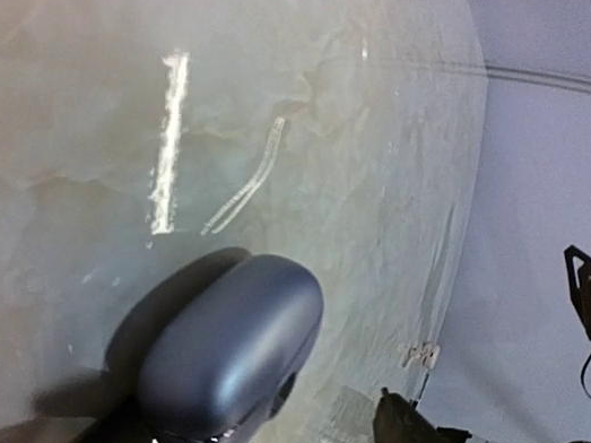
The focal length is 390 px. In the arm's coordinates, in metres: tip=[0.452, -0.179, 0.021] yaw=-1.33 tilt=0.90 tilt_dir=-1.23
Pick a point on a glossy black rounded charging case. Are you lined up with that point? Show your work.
Glossy black rounded charging case: at (220, 370)
Where the gripper would land if lowered straight down: (262, 416)
Error right in the picture ≈ -0.013 m
Error up in the picture ≈ 0.026 m
Picture right, in the arm's axes = (cos(yaw), sin(yaw)) = (cos(-1.33), sin(-1.33)) = (0.238, -0.971)
Picture up, in the arm's axes = (-sin(yaw), cos(yaw)) = (0.971, 0.238)
Move = error right × picture right + error up × picture up = -0.013 × (0.238, -0.971) + 0.026 × (0.971, 0.238) = (0.022, 0.019) m
Goal = tip + move = (0.452, -0.179) + (0.022, 0.019) = (0.474, -0.160) m
Distance to move = √(0.022² + 0.019²) = 0.029 m
Lined up (within 0.02 m)? 0.029 ≥ 0.02, so no
